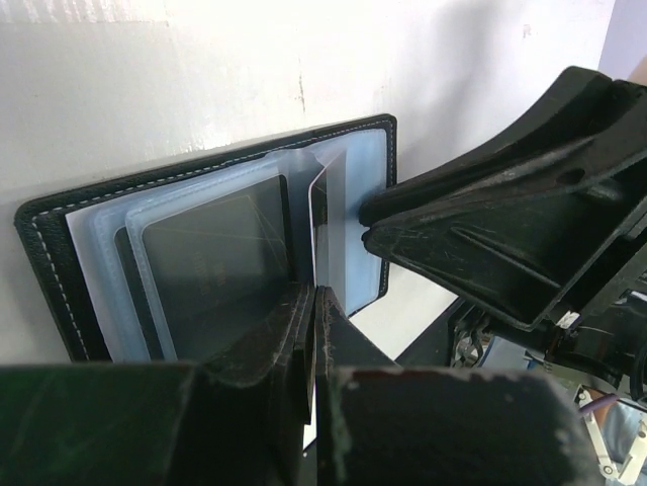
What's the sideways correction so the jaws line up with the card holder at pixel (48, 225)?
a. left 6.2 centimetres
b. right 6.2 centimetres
a

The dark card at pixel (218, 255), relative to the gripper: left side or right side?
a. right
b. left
b

